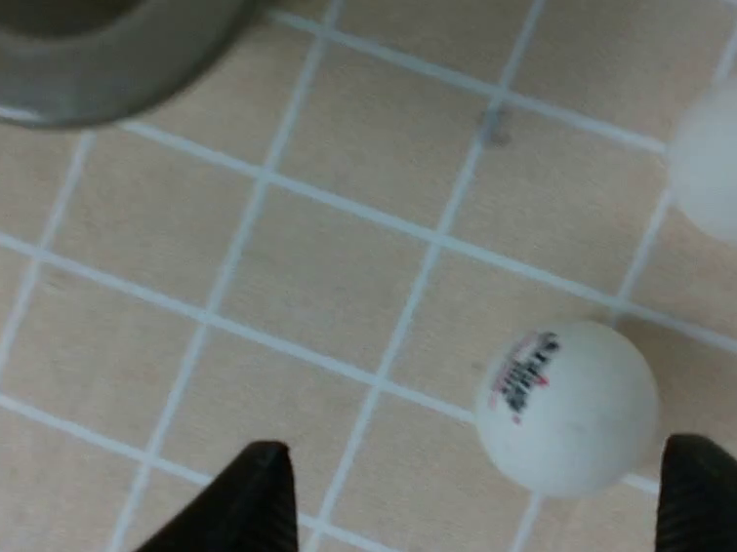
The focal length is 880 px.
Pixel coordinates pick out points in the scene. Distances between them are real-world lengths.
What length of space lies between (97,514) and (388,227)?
0.106 meters

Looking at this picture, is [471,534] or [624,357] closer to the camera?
[624,357]

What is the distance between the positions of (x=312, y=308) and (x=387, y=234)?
1.05 inches

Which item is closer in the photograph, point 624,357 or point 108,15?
point 624,357

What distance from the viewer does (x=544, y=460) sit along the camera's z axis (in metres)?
0.180

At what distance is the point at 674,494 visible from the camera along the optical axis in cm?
10.4

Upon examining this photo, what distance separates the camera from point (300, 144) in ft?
0.744

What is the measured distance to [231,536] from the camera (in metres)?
0.092

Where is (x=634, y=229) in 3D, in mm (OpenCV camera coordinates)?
(65, -11, 212)

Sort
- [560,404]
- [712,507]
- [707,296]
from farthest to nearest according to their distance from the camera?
[707,296]
[560,404]
[712,507]

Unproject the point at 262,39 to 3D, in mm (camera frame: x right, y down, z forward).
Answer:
(-27, -60, 229)

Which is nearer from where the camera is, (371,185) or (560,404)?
(560,404)

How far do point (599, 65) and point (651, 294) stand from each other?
0.188 ft

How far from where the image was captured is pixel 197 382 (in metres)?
0.232

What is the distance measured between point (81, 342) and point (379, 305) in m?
0.079

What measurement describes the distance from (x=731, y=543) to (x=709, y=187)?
106 millimetres

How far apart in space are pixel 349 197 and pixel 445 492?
78 millimetres

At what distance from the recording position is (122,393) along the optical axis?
23.6 centimetres

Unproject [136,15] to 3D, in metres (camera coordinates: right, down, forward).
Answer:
(-0.035, -0.040, 0.139)

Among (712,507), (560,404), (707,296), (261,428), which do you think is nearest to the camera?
(712,507)

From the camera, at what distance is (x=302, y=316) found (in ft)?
0.745

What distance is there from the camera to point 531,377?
18.1 cm

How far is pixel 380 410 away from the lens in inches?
8.81
